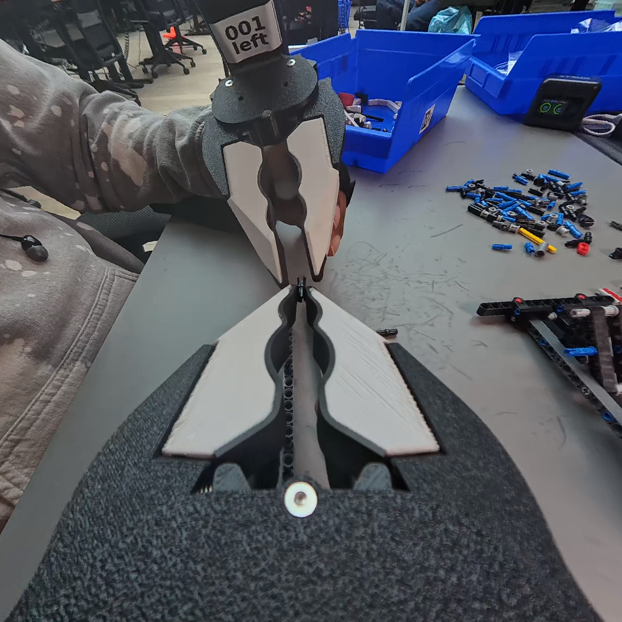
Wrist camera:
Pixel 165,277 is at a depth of 27.0 centimetres.
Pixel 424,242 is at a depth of 29.6 centimetres.
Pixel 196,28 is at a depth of 458.9 centimetres.
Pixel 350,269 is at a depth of 27.3 centimetres.
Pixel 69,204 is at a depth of 33.9 centimetres.
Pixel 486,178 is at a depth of 37.6 centimetres.
